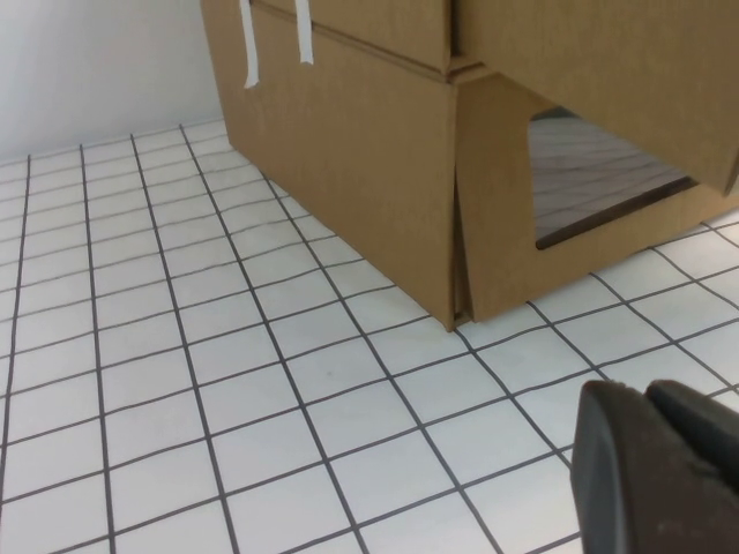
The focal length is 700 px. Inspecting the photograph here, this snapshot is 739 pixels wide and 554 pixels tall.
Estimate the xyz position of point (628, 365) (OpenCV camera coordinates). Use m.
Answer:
(0.114, 0.036, 0.313)

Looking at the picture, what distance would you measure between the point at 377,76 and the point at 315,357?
137mm

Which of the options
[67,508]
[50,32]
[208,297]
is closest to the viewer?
[67,508]

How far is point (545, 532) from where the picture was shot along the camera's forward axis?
248 mm

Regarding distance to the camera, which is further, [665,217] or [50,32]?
[50,32]

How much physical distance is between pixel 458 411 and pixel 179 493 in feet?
0.39

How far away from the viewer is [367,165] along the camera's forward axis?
36.7 centimetres

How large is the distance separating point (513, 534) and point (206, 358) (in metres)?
0.18

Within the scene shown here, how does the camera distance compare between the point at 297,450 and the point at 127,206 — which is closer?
the point at 297,450

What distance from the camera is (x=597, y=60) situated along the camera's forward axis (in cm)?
21.7

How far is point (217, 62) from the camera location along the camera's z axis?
54.1 centimetres

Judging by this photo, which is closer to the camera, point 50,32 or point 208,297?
point 208,297

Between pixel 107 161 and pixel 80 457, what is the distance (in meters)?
0.36

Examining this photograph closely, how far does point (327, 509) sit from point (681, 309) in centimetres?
19.6

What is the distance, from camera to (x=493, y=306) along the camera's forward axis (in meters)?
0.34

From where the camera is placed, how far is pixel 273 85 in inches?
17.67

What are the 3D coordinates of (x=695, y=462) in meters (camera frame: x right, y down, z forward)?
(0.041, 0.023, 0.089)

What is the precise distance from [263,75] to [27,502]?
0.948 feet

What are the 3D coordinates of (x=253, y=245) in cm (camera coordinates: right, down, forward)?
(-7.6, -2.4, 45.0)

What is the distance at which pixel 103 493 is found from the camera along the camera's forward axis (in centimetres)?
28.9

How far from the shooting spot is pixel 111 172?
584 millimetres

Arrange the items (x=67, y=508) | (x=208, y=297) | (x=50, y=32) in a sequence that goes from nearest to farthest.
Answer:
1. (x=67, y=508)
2. (x=208, y=297)
3. (x=50, y=32)

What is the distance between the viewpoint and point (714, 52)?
0.18 meters
